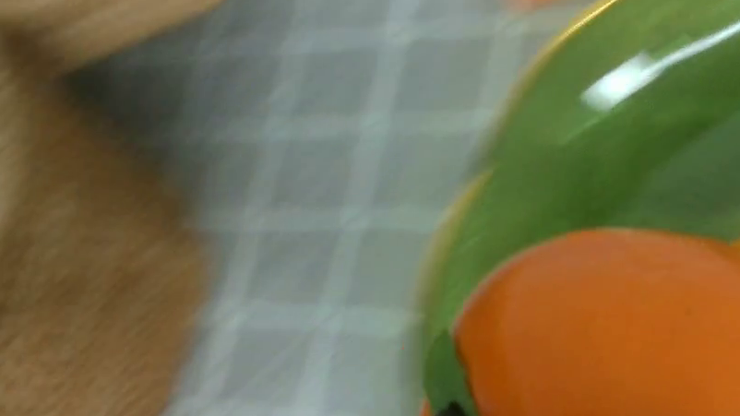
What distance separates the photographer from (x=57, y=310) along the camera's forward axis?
272 mm

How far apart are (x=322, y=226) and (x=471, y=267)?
0.289 feet

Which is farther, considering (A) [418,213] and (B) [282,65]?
(B) [282,65]

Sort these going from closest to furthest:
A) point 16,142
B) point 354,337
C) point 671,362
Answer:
point 671,362, point 16,142, point 354,337

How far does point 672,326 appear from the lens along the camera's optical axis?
0.094 metres

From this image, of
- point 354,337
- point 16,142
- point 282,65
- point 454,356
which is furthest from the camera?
point 282,65

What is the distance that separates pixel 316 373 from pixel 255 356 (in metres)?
0.029

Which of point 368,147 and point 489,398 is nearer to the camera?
point 489,398

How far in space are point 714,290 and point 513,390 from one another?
0.026m

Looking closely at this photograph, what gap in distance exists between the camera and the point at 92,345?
0.949 ft

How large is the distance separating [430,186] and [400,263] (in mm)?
32

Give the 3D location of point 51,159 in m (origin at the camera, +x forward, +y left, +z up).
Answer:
(0.270, 0.103, 0.016)

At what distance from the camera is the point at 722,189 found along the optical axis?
28.2 centimetres

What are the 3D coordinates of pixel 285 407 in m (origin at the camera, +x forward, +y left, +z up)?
(0.315, 0.032, -0.076)

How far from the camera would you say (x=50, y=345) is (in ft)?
0.884

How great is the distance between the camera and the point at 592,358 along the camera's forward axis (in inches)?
3.77

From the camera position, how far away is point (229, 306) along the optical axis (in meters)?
0.344

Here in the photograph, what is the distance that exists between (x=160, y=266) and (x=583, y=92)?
16.9 cm

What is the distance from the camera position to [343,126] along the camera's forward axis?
0.355 metres

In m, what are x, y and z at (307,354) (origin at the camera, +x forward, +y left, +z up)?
(0.319, 0.024, -0.057)

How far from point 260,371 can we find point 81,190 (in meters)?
0.099

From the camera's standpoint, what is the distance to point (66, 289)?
0.275 m

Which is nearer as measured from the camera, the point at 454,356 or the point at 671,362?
the point at 671,362
